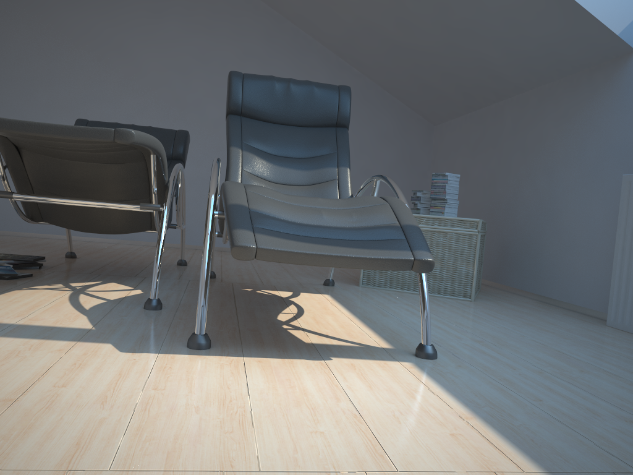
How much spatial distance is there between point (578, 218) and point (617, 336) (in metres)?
1.00

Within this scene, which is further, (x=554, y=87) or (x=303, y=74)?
(x=303, y=74)

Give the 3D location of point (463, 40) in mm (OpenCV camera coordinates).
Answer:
(1063, -1420, 3952)

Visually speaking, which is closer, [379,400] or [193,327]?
[379,400]

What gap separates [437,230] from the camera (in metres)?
3.46

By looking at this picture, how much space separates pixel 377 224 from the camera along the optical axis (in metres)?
1.89

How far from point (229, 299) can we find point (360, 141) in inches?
135

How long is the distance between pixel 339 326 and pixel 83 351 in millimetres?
1022

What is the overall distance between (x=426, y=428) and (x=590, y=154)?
270cm

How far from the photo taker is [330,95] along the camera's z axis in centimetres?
324

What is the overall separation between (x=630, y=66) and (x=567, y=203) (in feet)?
2.88

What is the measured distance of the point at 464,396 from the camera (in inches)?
57.7

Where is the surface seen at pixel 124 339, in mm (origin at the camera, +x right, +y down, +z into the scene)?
(-615, 326, 1755)

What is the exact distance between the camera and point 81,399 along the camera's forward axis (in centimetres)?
121

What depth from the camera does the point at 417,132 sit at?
583 cm

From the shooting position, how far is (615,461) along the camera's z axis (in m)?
1.12

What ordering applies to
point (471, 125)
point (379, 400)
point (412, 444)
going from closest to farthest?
1. point (412, 444)
2. point (379, 400)
3. point (471, 125)

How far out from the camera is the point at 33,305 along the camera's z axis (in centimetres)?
214

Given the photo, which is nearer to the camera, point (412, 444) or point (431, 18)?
point (412, 444)

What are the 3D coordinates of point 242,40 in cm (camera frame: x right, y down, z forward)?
(-74, -196, 547)

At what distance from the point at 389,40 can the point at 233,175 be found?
2481 mm

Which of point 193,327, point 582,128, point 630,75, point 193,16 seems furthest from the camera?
point 193,16

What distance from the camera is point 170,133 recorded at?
3695 mm
